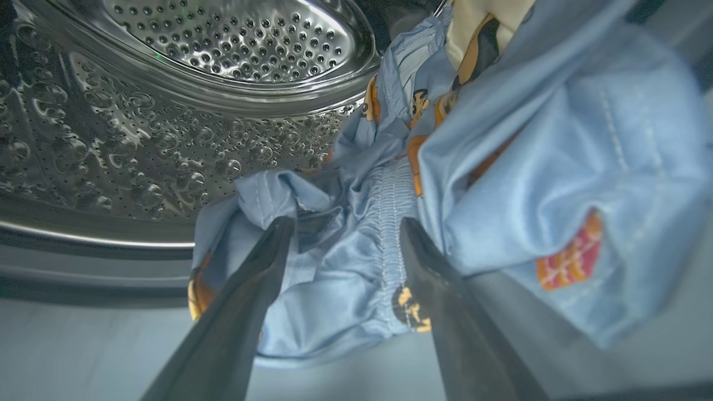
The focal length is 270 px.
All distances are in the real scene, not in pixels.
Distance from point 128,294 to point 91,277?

0.8 in.

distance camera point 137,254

5.8 in.

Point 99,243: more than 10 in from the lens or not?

No.

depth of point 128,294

5.3 in.

